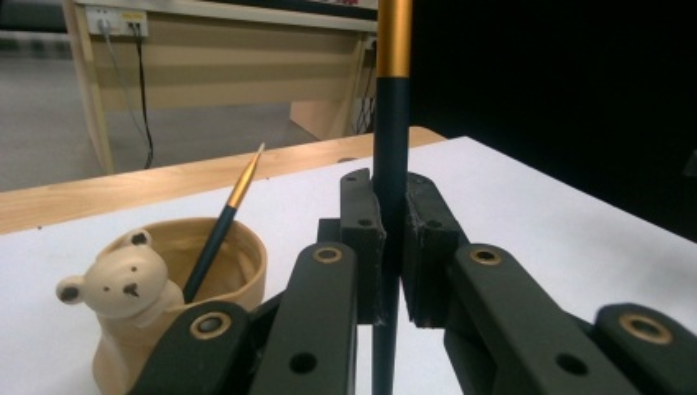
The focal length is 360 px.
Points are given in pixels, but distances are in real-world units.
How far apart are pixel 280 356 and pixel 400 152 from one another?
0.06m

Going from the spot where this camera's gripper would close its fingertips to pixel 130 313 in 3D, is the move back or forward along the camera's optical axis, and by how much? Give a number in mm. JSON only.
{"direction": "forward", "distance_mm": 22}

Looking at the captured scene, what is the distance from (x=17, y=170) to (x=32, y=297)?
1.75m

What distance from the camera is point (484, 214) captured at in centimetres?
41.5

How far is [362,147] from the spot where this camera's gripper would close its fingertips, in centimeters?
45.8

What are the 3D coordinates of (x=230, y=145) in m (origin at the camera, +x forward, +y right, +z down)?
(1.938, -0.637, -0.281)

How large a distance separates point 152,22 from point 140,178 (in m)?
1.14

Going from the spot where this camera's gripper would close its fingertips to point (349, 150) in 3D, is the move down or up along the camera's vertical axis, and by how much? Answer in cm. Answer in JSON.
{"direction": "up", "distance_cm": 7.3}

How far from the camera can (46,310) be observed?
21.9 centimetres

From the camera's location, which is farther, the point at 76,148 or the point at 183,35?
the point at 76,148

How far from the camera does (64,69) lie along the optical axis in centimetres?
259.3

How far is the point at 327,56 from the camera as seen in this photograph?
5.700 feet

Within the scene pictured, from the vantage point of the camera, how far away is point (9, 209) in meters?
0.31

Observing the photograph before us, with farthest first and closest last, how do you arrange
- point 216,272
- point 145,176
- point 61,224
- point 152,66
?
point 152,66 → point 145,176 → point 61,224 → point 216,272

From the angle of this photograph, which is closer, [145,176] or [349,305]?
[349,305]

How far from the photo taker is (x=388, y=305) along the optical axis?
0.10 m

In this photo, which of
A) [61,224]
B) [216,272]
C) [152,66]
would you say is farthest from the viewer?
[152,66]

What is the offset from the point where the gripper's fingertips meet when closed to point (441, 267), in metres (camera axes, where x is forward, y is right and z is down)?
(-0.033, 0.011, 0.014)

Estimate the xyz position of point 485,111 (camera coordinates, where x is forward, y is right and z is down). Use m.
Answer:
(1.265, 0.489, -0.307)

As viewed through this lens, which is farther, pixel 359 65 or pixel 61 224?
pixel 359 65

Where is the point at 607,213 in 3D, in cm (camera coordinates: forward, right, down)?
(46.7, 34.2, 2.1)

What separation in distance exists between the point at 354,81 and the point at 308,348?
1923 mm

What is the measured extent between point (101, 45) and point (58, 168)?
0.69 metres

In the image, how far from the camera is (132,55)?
124.6cm

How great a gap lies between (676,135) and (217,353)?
1162 millimetres

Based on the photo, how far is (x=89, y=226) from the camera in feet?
0.94

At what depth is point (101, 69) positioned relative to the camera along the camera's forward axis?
4.013ft
